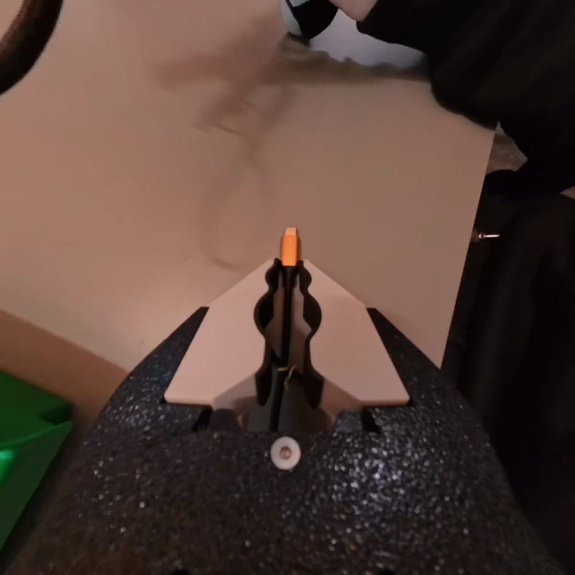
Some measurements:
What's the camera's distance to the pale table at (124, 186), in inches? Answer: 6.2 in.
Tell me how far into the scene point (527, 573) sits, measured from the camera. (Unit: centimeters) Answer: 3.8 cm.
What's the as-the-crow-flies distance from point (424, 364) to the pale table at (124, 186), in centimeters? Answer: 19.3 cm.
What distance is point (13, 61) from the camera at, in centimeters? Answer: 6.1 cm.
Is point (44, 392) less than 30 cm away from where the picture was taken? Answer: Yes.
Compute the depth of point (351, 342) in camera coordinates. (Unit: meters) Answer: 0.081 m.
